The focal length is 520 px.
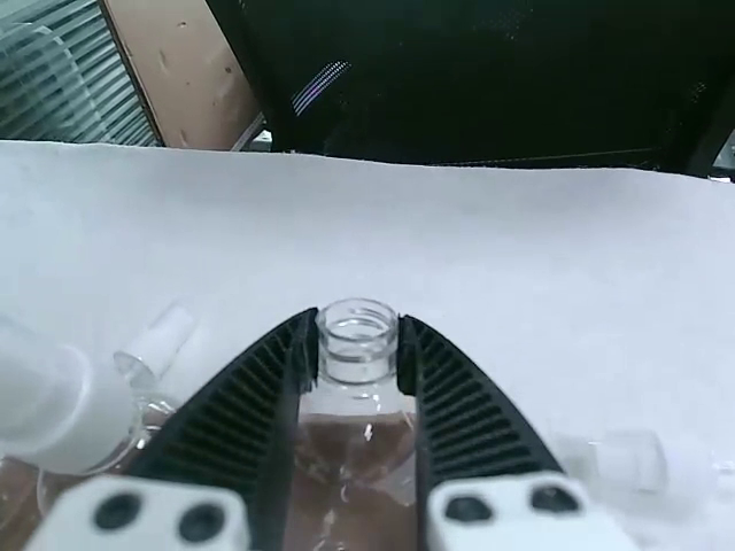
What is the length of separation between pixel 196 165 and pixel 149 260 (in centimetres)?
12.5

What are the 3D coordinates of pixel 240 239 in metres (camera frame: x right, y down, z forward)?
(-0.093, -0.025, 0.355)

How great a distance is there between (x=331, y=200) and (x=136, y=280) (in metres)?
0.143

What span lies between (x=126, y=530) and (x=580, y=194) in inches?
13.67

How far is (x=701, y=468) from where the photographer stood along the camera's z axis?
0.207 metres

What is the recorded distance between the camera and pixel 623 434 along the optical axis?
221 mm

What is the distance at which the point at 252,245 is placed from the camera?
34.9cm

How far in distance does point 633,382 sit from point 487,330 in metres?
0.071

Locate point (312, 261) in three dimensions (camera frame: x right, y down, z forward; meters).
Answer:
(-0.040, -0.009, 0.330)

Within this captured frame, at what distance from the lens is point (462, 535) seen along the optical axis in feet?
0.239

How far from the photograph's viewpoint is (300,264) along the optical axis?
12.97 inches

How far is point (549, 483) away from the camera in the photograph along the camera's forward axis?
0.081 metres

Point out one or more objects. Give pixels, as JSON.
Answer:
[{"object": "upright topless bottle", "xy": [355, 396]}]

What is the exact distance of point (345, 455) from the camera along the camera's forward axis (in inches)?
7.91

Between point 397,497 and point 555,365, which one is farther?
point 555,365

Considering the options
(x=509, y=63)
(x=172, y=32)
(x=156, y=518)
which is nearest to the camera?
(x=156, y=518)

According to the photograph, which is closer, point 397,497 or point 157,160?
point 397,497

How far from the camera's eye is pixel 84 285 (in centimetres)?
33.1
